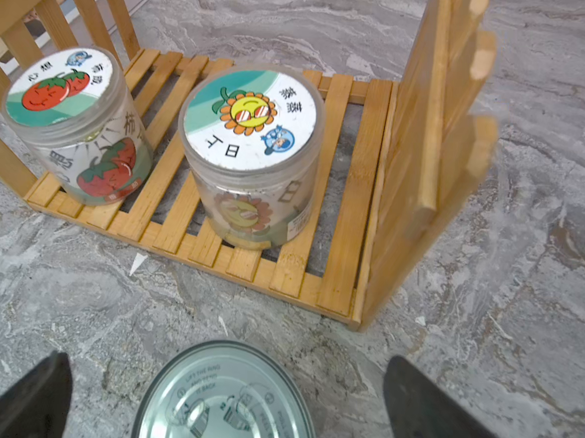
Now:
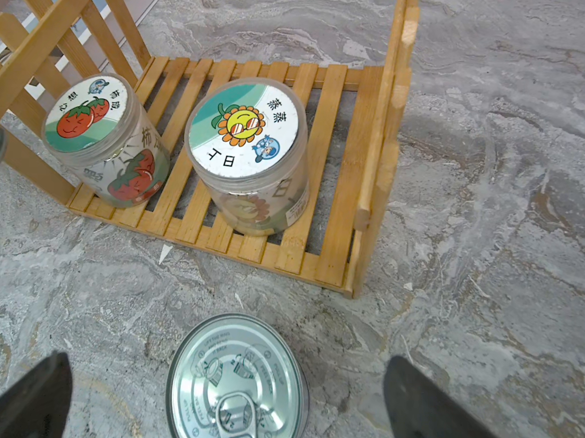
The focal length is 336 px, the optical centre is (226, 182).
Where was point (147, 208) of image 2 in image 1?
[121, 208]
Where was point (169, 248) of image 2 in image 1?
[143, 258]
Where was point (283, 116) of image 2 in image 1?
[298, 107]
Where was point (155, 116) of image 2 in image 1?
[140, 107]
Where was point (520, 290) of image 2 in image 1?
[545, 333]
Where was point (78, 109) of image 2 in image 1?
[51, 81]
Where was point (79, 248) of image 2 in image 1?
[34, 250]
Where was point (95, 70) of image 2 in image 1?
[76, 48]
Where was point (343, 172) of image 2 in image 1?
[349, 186]
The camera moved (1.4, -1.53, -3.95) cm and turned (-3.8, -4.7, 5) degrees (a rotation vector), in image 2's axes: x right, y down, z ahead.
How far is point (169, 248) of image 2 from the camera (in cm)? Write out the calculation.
Same point in image 1: (143, 258)
Lens distortion: small
Without the rotation = (143, 258) rotated by (3.8, 4.7, -5) degrees = (178, 239)
Parallax in x = 178 − 169 = 9 px, too small to triangulate
Estimated depth ≈ 31.9 cm
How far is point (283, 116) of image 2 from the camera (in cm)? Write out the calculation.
Same point in image 1: (298, 107)
Lens distortion: small
Without the rotation = (298, 107) rotated by (3.8, 4.7, -5) degrees = (321, 74)
Parallax in y = 74 − 116 = -42 px
Pixels from centre = 74 − 182 = -108 px
Depth = (focal length × move down − pixels from centre × move ahead) / parallax = (336 × (-1.53) − (-108) × (-3.95)) / (-42) = (-514.08 − 426.6) / (-42) = -940.68 / (-42) = 22.4 cm
